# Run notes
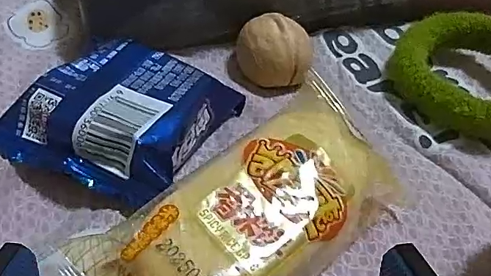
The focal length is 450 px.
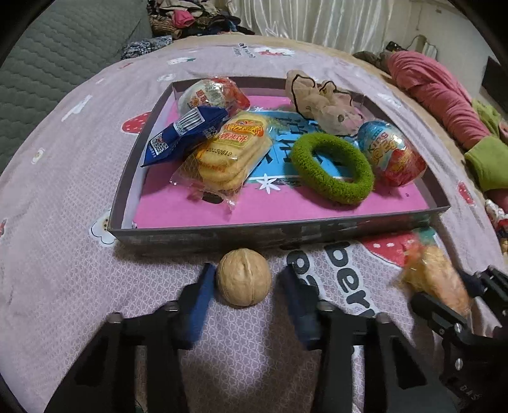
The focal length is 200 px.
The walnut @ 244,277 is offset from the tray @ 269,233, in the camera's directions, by 15 millimeters left, 23 millimeters down and 11 millimeters back.
